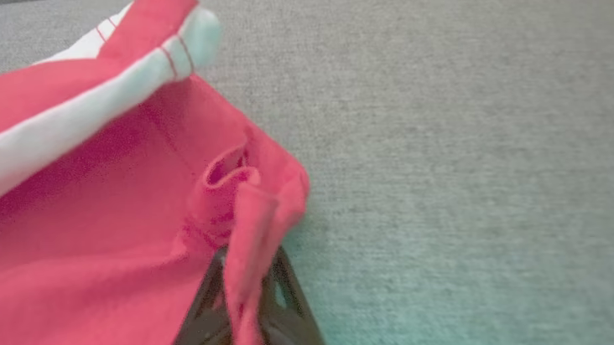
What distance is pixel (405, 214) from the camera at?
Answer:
116mm
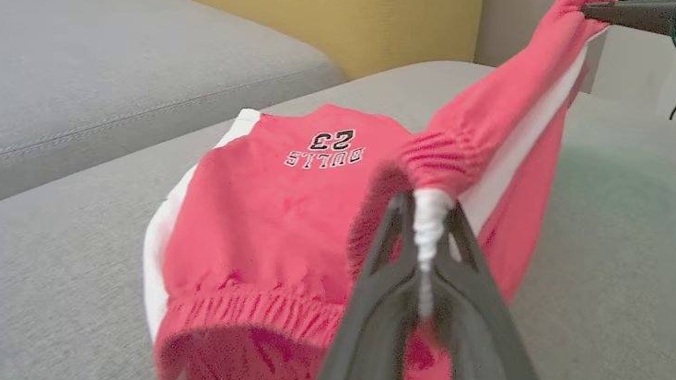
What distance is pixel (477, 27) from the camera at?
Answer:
873mm
